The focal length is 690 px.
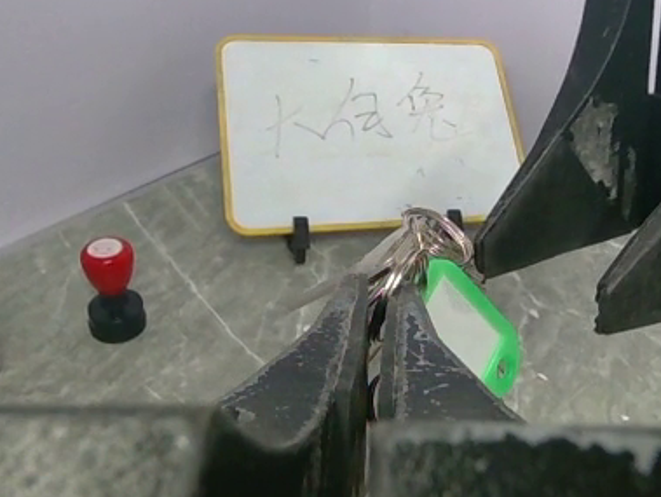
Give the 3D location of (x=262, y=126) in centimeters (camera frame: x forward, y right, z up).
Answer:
(65.3, -6.3, 11.6)

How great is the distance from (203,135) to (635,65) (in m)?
0.610

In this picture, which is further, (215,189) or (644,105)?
(215,189)

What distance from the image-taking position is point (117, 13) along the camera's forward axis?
0.628 meters

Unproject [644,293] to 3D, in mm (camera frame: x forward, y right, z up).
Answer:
(163, 78, -12)

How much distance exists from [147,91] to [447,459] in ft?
2.305

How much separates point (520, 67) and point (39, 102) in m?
0.500

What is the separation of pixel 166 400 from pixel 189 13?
388mm

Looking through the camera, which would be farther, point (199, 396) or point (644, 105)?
point (199, 396)

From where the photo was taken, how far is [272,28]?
77.5cm

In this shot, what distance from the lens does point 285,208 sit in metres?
0.627

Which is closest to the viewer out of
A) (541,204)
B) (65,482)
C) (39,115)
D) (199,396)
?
(65,482)

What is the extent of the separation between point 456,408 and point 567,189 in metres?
0.156

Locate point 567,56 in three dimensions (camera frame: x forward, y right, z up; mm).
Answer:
(722, 262, 212)

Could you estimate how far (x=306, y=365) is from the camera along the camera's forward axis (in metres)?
0.093

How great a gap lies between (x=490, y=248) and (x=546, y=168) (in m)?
0.032

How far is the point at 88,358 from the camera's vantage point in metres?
0.525

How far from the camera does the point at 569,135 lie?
210 mm

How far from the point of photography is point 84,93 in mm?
643

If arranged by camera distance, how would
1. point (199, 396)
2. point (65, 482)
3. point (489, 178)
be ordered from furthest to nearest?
point (489, 178)
point (199, 396)
point (65, 482)

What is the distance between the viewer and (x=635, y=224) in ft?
0.775

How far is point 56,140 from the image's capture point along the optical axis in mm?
645
